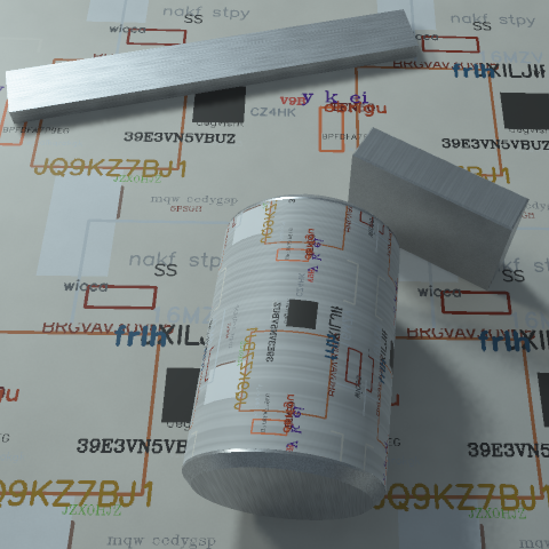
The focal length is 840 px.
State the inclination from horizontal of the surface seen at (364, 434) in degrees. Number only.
47
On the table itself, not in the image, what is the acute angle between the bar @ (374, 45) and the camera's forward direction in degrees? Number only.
80
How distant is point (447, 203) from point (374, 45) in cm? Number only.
14.0
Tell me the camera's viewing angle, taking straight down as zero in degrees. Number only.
30
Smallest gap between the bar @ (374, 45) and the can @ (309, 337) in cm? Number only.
11.5
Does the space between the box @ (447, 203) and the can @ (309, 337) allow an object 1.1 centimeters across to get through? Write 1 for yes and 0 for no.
1
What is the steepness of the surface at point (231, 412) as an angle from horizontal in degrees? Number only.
30
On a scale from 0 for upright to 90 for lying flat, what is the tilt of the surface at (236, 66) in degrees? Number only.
90
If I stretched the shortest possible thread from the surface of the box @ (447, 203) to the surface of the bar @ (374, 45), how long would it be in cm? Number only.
8.3
